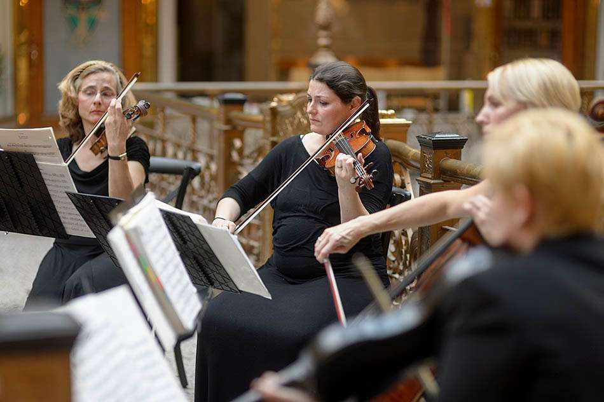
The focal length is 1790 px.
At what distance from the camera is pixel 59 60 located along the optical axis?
751 inches

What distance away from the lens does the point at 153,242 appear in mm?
3584

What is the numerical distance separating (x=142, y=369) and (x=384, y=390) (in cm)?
50

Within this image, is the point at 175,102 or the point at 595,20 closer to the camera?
the point at 175,102

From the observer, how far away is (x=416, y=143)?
57.8 ft

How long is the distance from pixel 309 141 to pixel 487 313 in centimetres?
344

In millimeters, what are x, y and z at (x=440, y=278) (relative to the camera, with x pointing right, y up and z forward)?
(278, -155, 3609)

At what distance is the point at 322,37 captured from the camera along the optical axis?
19.0m

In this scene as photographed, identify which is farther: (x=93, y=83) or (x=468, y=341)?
(x=93, y=83)

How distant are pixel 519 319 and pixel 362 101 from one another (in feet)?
10.9

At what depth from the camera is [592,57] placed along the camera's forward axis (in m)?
22.1

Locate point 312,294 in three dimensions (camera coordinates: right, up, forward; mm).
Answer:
(31, -280, 5387)

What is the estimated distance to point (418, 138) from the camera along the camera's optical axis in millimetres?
6094

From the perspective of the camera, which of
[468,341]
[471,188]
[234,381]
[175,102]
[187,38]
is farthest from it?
[187,38]

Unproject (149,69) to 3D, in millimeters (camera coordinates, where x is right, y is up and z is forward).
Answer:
(-1704, 1476, 20078)

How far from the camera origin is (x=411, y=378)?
3654mm

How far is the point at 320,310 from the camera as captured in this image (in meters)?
5.25

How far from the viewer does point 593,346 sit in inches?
95.3

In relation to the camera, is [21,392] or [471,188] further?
[471,188]

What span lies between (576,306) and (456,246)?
55.0 inches

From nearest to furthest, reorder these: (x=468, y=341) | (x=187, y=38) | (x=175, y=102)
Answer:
(x=468, y=341)
(x=175, y=102)
(x=187, y=38)

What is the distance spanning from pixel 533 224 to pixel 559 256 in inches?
4.5

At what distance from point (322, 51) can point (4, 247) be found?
8.44 m
